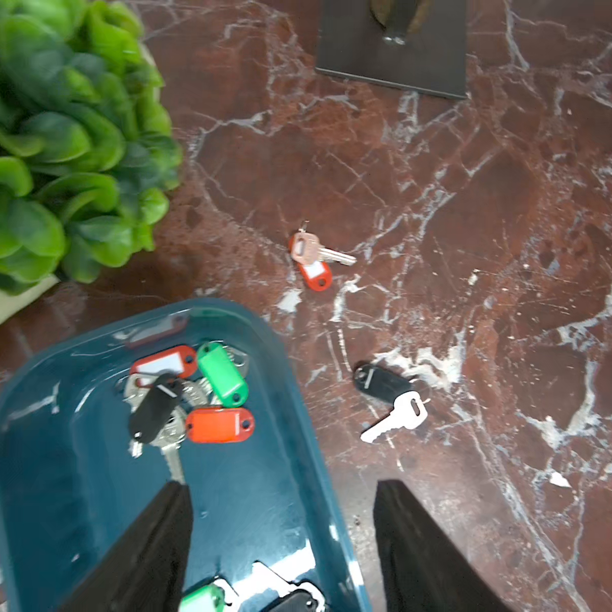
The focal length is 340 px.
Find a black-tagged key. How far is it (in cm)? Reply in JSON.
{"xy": [153, 413], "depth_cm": 24.0}
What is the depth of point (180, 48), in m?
0.299
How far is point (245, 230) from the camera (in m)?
0.277
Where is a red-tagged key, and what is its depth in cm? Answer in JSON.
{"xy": [214, 426], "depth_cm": 24.3}
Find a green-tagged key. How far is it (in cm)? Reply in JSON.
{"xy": [221, 373], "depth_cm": 24.8}
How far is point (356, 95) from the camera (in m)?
0.309
